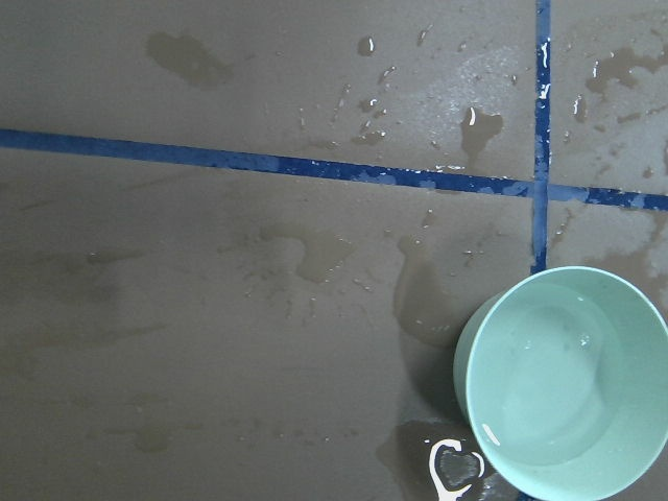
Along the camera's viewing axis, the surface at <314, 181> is 278 millimeters out.
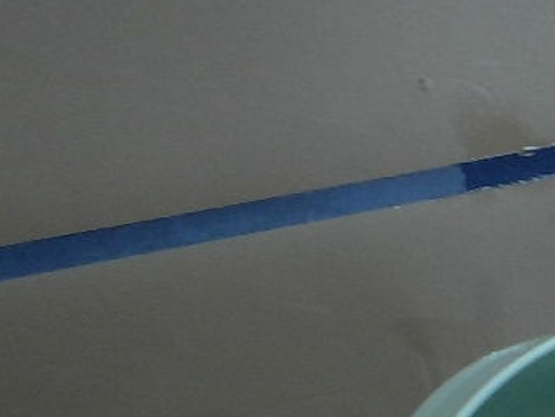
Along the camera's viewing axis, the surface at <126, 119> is 231 millimeters out.
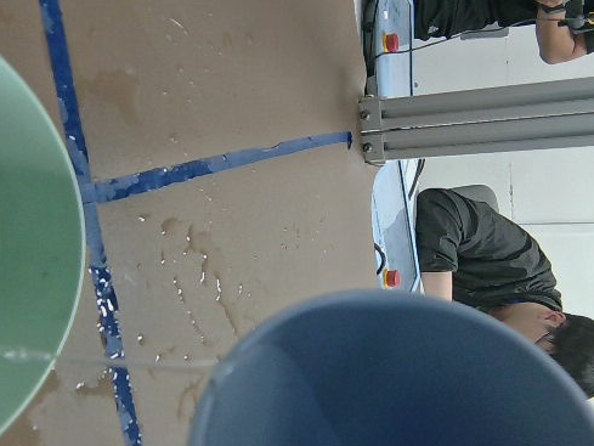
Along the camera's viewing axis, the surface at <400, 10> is 1032 millimeters out.
